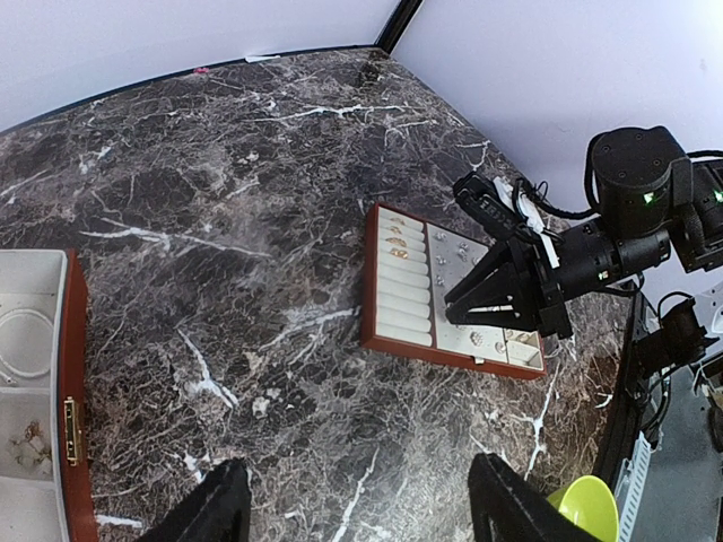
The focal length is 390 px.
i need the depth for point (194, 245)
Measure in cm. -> Around 31.2 cm.
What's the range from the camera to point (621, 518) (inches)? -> 13.2 in, roughly.
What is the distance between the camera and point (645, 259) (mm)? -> I'd estimate 245 mm.
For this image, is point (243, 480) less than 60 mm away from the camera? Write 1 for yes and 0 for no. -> 0
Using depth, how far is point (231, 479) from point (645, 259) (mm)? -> It's about 314 mm.
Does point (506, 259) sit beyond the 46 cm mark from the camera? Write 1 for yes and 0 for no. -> 0
